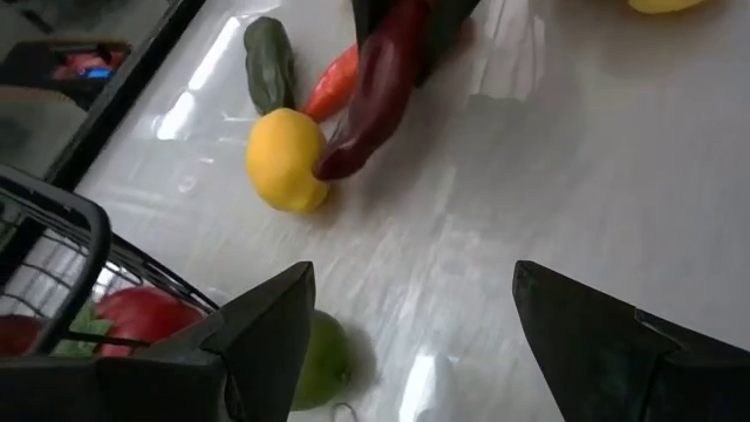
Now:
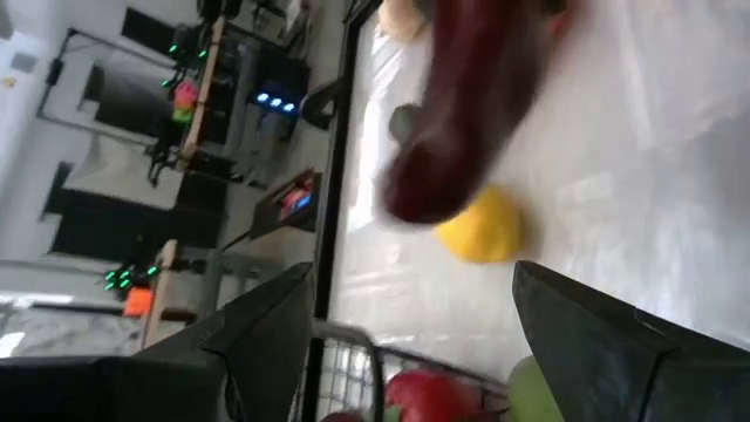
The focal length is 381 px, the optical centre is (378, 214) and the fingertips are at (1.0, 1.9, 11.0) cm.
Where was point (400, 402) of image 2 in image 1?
[114, 318]
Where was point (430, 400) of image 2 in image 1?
[156, 324]
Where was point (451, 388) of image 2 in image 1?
[187, 318]
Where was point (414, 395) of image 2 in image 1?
[138, 315]
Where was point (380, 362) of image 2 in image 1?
[101, 260]
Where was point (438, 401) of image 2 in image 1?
[165, 327]
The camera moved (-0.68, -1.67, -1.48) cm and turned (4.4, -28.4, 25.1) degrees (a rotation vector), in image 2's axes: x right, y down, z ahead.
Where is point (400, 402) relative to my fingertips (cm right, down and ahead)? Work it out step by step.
In image 1: (114, 318)
Lens distortion: small
Corrected for the turn = (114, 318) rotated by (-4.4, 28.4, -25.1) degrees = (390, 384)
Parallax in y = 384 - 402 = -18 px
Pixels from centre = 384 - 214 = 170 px
Depth = (focal length · move down - pixels from centre · move ahead) / parallax = (381 · (-1.67) - 170 · (-1.48)) / (-18) = (-636.27 - (-251.6)) / (-18) = -384.67 / (-18) = 21.4 cm
Right of the camera = (x - centre x) · depth / focal length = (400 - 378) · 21.4 / 381 = 1.2 cm
Down from the camera = (y - centre y) · depth / focal length = (402 - 214) · 21.4 / 381 = 10.6 cm
Offset = (right, down, depth) - fingertips = (1.2, 10.6, 21.4) - (1.0, 1.9, 11.0) = (0.2, 8.7, 10.4) cm
Between the fingers? no
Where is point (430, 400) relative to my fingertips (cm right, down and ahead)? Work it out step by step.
In image 1: (156, 324)
Lens distortion: small
Corrected for the turn = (156, 324) rotated by (-4.4, 28.4, -25.1) degrees = (423, 381)
Parallax in y = 381 - 400 = -19 px
Pixels from centre = 381 - 214 = 167 px
Depth = (focal length · move down - pixels from centre · move ahead) / parallax = (381 · (-1.67) - 167 · (-1.48)) / (-19) = (-636.27 - (-247.16)) / (-19) = -389.11 / (-19) = 20.5 cm
Right of the camera = (x - centre x) · depth / focal length = (430 - 378) · 20.5 / 381 = 2.8 cm
Down from the camera = (y - centre y) · depth / focal length = (400 - 214) · 20.5 / 381 = 10.0 cm
Offset = (right, down, depth) - fingertips = (2.8, 10.0, 20.5) - (1.0, 1.9, 11.0) = (1.8, 8.1, 9.5) cm
Between the fingers? no
